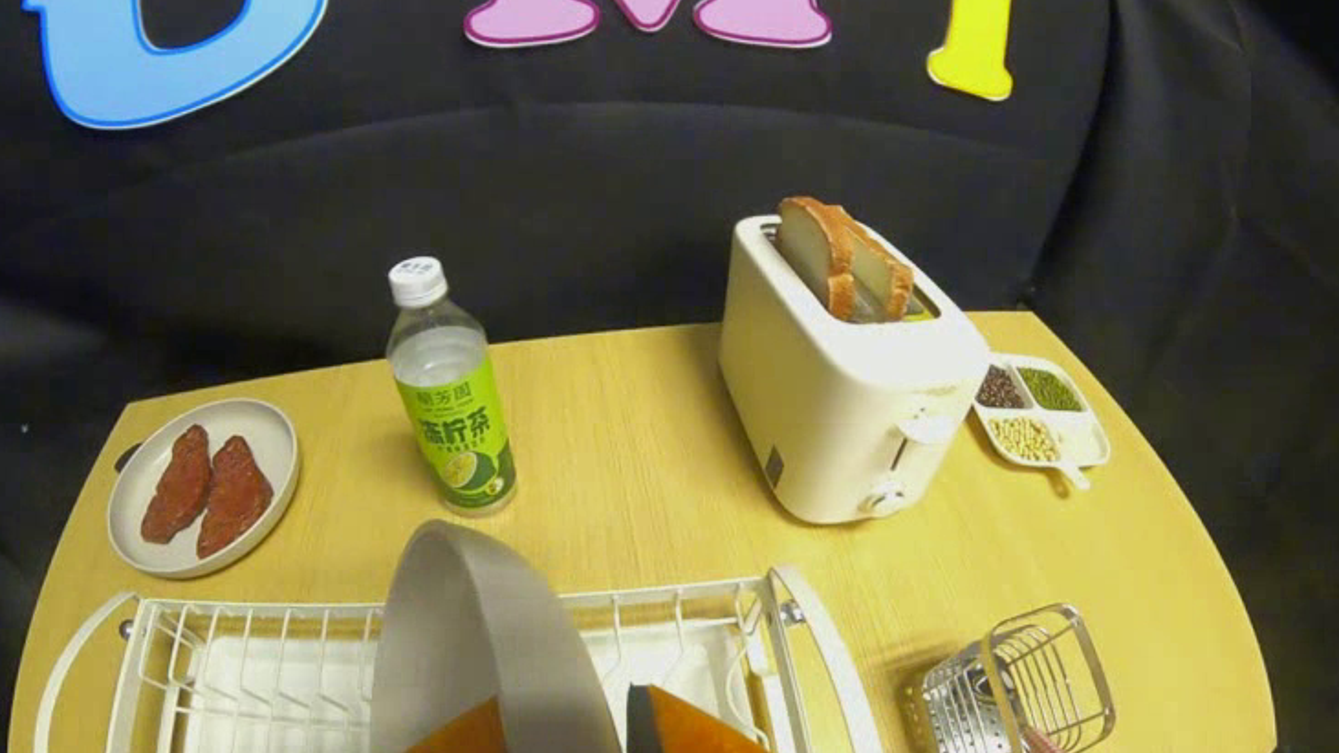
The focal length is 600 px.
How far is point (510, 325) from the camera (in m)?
0.609
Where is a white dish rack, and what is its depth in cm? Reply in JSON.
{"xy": [209, 704], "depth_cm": 30.7}
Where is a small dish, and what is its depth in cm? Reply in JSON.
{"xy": [206, 486], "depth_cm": 42.2}
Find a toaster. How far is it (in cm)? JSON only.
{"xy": [843, 391], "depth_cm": 31.4}
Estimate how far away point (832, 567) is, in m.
0.398
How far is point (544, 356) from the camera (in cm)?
56.1
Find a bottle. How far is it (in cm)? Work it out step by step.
Pixel: (451, 391)
Edges: (401, 397), (493, 371)
Size in pixels = √((493 − 401)² + (397 − 371)²) = 96 px
True size ≈ 5.6 cm
Distance from the camera = focal length × true size / size in pixels = 600 × 5.6 / 96 = 35.0 cm
